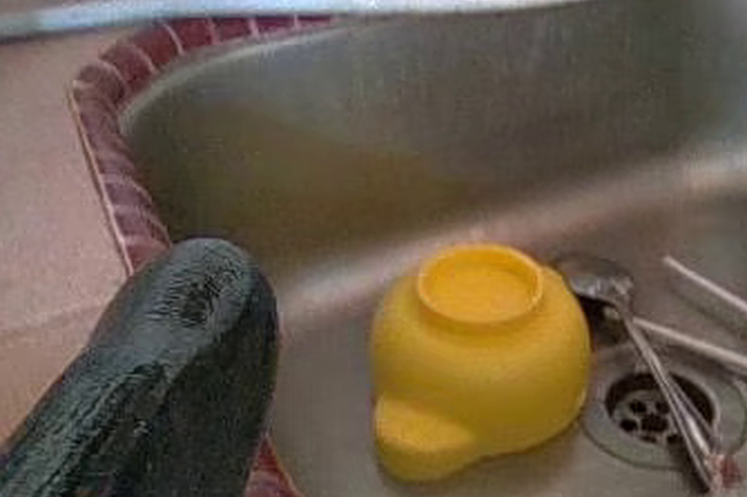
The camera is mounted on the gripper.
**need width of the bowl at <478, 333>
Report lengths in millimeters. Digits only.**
99

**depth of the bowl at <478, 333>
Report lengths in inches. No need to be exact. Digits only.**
15

